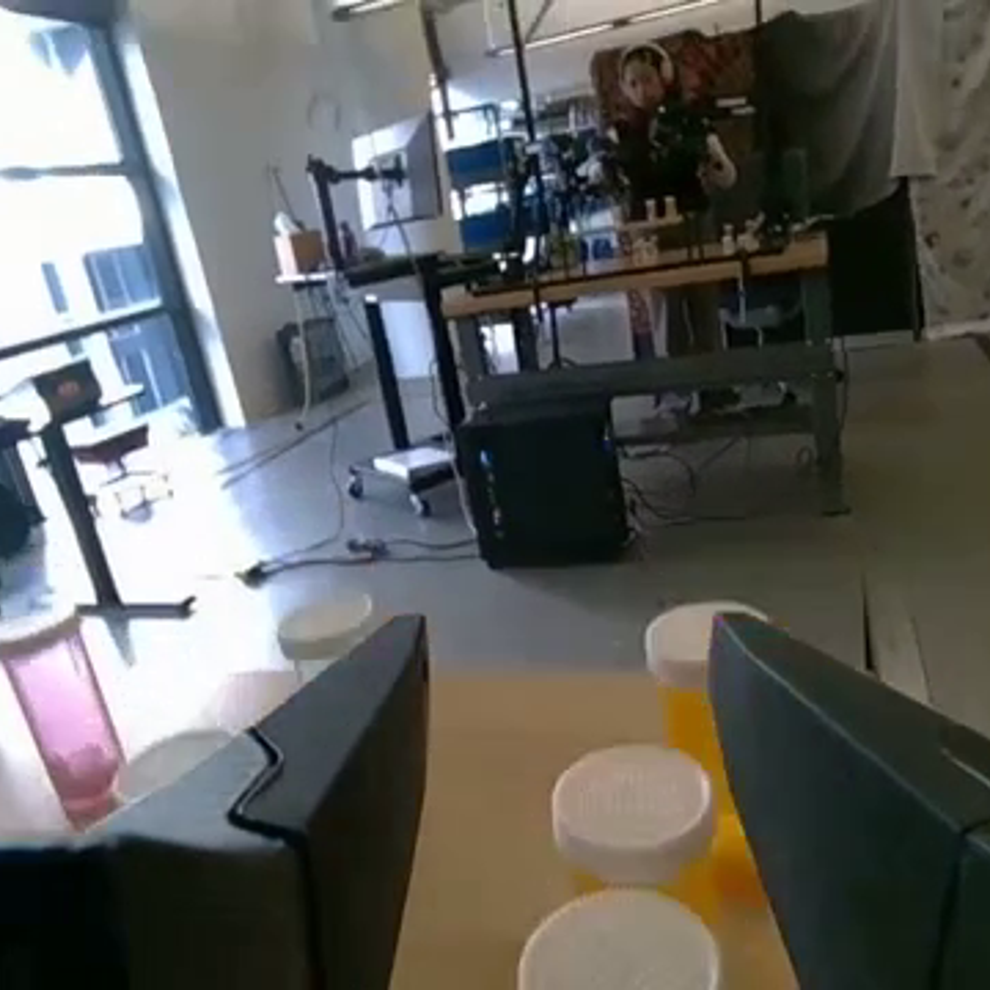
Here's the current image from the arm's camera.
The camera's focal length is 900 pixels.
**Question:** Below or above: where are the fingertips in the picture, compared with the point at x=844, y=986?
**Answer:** above

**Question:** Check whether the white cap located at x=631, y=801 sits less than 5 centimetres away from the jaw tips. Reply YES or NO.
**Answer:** NO

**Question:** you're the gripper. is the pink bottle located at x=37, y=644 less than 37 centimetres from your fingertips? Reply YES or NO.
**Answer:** YES

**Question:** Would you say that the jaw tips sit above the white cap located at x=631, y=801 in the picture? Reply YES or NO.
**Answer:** YES

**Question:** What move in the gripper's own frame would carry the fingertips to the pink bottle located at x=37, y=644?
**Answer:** left by 14.8 centimetres, down by 7.9 centimetres, forward by 13.6 centimetres

